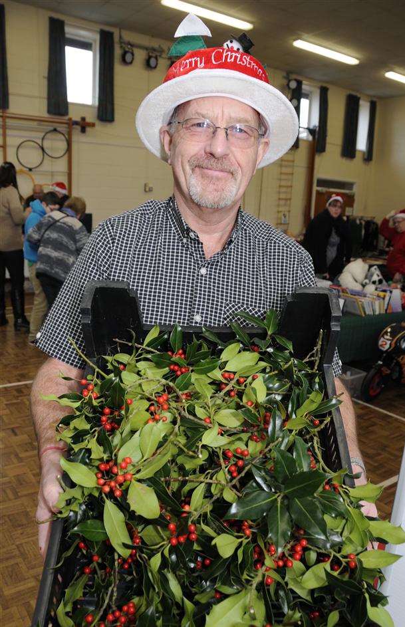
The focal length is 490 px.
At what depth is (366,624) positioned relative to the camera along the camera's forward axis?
61 cm

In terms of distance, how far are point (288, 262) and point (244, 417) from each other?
74 centimetres

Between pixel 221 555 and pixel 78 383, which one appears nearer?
pixel 221 555

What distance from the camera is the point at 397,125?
43.3 ft

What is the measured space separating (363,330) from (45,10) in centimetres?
720

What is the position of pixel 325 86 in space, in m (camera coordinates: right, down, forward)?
(2.97, -5.47, 11.88)

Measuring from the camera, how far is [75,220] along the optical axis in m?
4.68

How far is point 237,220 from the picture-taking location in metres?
1.43

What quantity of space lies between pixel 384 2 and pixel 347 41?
172 cm

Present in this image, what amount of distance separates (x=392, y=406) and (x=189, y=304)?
340 cm

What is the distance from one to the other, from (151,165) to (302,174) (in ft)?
14.1

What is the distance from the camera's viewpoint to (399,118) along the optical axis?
13.1m

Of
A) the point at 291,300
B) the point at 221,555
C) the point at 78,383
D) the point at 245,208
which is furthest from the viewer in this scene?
the point at 245,208

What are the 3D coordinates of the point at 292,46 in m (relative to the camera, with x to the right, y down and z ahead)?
(1.69, -5.02, 9.26)

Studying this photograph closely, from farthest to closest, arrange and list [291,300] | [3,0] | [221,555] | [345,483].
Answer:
[3,0] → [291,300] → [345,483] → [221,555]

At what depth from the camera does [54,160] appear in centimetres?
826

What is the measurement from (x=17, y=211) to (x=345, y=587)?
5443mm

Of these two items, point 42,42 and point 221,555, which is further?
point 42,42

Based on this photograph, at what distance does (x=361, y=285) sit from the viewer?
196 inches

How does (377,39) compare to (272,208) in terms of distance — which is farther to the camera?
(272,208)

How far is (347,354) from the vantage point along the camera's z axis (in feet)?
13.8

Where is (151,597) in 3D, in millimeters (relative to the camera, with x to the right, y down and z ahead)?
(-63, 356, 618)

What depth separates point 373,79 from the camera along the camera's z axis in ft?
37.3
